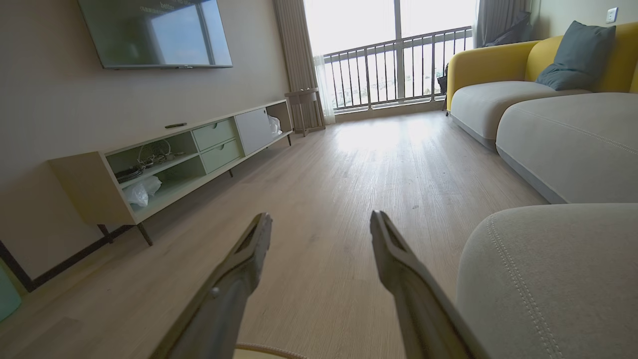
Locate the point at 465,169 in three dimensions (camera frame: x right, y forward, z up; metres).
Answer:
(0.787, 1.307, 0.047)

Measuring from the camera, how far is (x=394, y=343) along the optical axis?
22.13 inches

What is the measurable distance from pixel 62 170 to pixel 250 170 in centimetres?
112.3

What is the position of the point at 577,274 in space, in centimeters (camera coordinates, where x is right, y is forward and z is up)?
(29.3, 26.2, -10.8)

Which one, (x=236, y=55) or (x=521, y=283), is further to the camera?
(x=236, y=55)

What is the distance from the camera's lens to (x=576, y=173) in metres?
0.709

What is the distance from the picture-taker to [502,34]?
2324 mm

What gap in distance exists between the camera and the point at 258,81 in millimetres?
2537

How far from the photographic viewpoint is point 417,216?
100.9 cm

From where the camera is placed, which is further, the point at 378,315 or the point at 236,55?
the point at 236,55

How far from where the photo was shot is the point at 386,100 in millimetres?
3173

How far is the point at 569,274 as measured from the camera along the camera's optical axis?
268mm

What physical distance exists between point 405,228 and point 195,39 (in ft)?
6.085

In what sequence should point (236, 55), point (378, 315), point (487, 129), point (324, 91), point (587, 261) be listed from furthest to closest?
1. point (324, 91)
2. point (236, 55)
3. point (487, 129)
4. point (378, 315)
5. point (587, 261)

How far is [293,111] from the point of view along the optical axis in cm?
302.3

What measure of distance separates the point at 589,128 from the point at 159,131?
6.058ft

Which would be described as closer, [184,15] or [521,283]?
[521,283]

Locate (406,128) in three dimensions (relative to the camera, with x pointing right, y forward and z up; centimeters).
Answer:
(83.4, 233.1, 47.0)

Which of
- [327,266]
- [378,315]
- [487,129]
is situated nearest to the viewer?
[378,315]

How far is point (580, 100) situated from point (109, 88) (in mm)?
2190

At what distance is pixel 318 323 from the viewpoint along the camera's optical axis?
0.643 m

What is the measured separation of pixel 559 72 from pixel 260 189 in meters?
1.815

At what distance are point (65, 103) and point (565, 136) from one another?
79.59 inches
